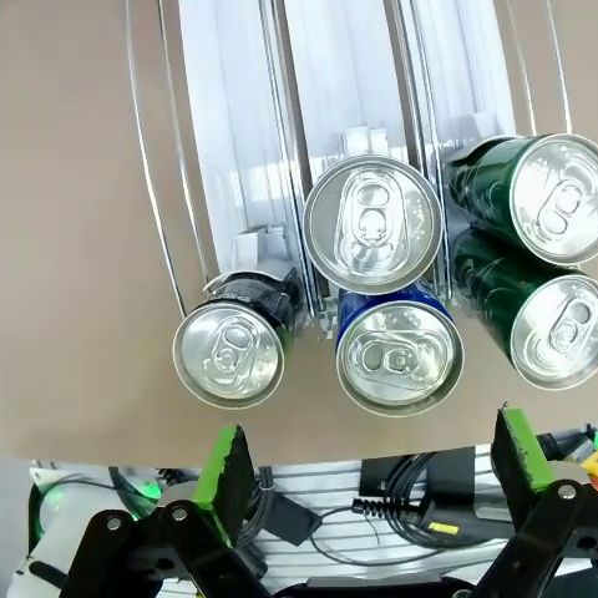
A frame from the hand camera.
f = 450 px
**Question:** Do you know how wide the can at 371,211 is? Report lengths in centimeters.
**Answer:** 5.0

